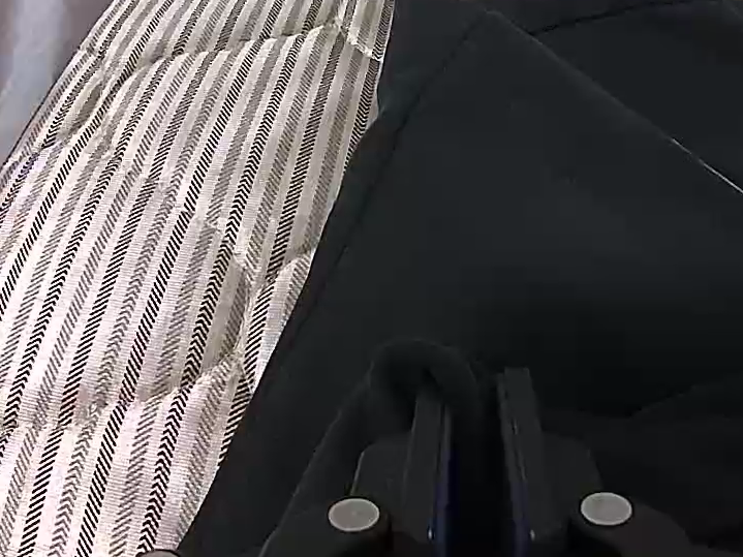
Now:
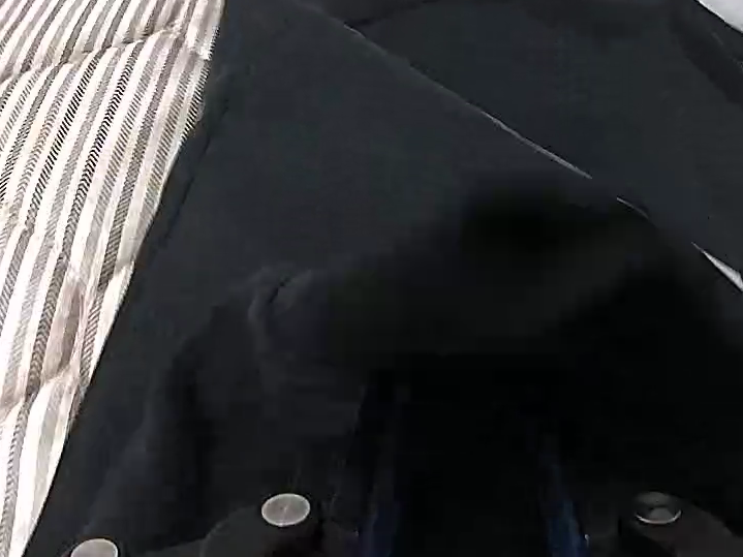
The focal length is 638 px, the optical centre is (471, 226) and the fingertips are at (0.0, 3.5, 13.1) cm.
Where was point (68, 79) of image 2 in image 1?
[226, 64]
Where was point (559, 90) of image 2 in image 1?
[719, 113]
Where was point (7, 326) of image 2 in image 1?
[162, 310]
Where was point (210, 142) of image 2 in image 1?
[399, 137]
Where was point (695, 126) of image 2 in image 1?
out of view
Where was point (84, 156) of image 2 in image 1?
[248, 142]
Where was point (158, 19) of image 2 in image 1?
[318, 13]
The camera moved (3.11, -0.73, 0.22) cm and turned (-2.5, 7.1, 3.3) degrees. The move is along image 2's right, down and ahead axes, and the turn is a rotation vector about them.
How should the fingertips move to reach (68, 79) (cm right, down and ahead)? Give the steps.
Match in image 1: (226, 64)
Lens distortion: too large to triangulate
Estimated depth ~ 19.9 cm
Right of the camera ~ -15.0 cm
Down from the camera ~ -5.5 cm
Offset = (right, down, depth) - fingertips = (-15.0, -5.5, 19.9) - (0.0, 3.5, 13.1) = (-15.0, -9.0, 6.8) cm
Between the fingers? no
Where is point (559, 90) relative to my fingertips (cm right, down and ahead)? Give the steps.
Match in image 1: (719, 113)
Lens distortion: too large to triangulate
Estimated depth ~ 24.3 cm
Right of the camera ~ 3.5 cm
Down from the camera ~ -5.3 cm
Offset = (right, down, depth) - fingertips = (3.5, -5.3, 24.3) - (0.0, 3.5, 13.1) = (3.5, -8.8, 11.2) cm
Between the fingers? no
